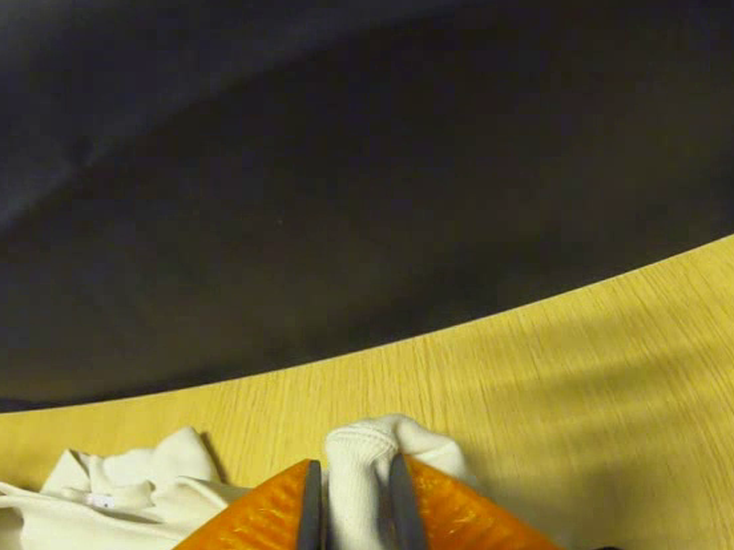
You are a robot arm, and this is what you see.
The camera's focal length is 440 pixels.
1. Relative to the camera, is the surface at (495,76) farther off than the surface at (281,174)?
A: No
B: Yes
A
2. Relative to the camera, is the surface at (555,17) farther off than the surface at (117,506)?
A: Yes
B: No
B
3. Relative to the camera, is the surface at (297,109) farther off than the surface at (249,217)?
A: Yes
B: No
B
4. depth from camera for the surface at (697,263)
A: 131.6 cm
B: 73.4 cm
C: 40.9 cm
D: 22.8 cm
D
